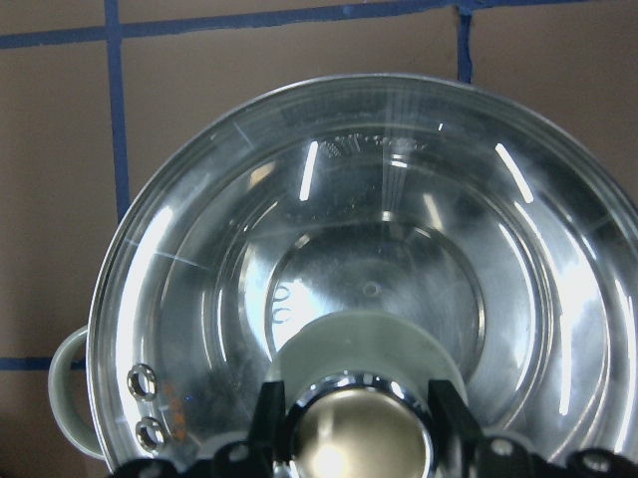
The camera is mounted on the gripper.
What depth does the camera see the spot at pixel 226,343 at? 26.4 cm
How far is the spot at pixel 467,384 from where the picture was taken? 28.2 cm
Which is farther out, the spot at pixel 552,265 or the spot at pixel 431,265? The spot at pixel 431,265
Is the spot at pixel 105,85 nearer the camera than the spot at pixel 250,250 is? No
What is the depth value of the spot at pixel 464,428? 12.1 cm
What's the straight distance from the spot at pixel 552,265 over to the spot at pixel 464,428? 14.4 cm
